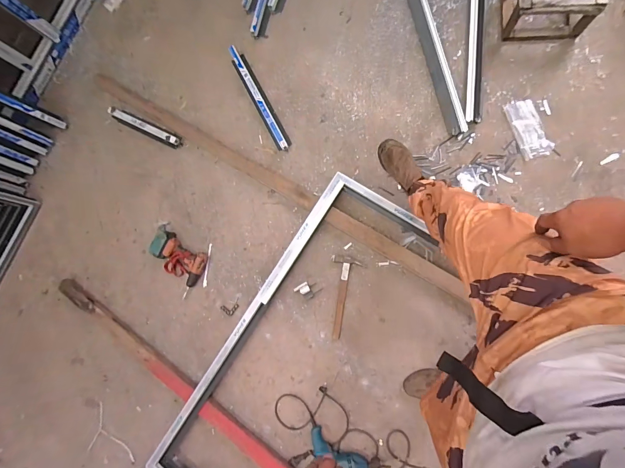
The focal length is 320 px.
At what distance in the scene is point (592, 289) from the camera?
0.421 metres

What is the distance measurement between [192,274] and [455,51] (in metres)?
1.395

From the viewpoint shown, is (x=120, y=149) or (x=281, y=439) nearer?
(x=281, y=439)

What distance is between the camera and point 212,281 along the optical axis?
1.434 metres

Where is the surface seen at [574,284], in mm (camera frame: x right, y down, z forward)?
(352, 67, 434)

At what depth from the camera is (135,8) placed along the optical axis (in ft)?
4.737

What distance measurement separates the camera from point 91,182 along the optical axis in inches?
59.23

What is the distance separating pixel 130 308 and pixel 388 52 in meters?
1.655

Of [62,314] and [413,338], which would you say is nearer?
[413,338]

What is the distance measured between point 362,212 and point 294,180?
304 mm

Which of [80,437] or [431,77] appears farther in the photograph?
[80,437]

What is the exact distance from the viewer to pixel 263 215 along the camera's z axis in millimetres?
1360

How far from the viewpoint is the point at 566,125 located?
3.765ft

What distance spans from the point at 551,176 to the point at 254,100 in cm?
116.0

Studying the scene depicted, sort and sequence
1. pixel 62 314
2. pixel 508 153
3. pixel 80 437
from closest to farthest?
pixel 508 153 → pixel 62 314 → pixel 80 437

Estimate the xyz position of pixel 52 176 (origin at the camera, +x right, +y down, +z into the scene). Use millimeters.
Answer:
(-1263, -280, 1571)

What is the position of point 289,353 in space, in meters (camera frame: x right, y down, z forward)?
(-0.093, 0.490, 1.321)

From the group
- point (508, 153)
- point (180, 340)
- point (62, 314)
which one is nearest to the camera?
point (508, 153)

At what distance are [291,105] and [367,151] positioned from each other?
1.255ft

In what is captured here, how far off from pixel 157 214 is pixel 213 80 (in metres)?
0.650

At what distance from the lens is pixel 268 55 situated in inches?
54.03

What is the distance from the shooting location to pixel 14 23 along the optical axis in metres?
1.330

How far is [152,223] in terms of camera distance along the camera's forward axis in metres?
1.481
